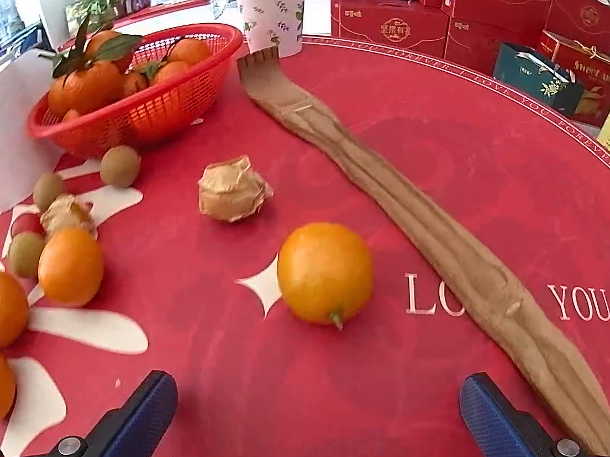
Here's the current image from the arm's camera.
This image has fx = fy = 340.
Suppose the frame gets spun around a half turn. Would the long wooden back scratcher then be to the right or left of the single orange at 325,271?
left
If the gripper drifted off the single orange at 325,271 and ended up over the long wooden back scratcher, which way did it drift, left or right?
right
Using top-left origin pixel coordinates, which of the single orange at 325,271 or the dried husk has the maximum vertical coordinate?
the single orange
